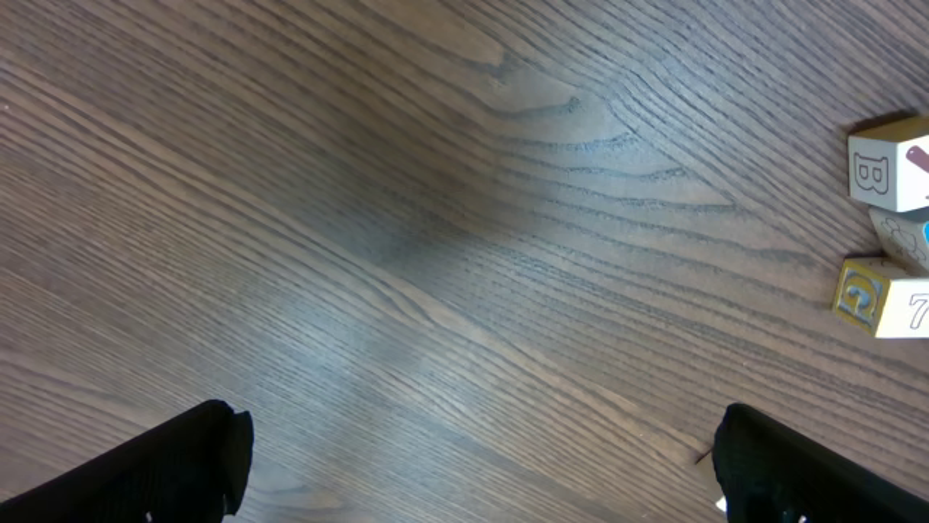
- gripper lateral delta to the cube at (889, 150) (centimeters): right: 17.5
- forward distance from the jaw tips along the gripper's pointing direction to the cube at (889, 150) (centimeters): 12.4
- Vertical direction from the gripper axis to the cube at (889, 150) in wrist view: up
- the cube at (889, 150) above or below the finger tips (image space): above
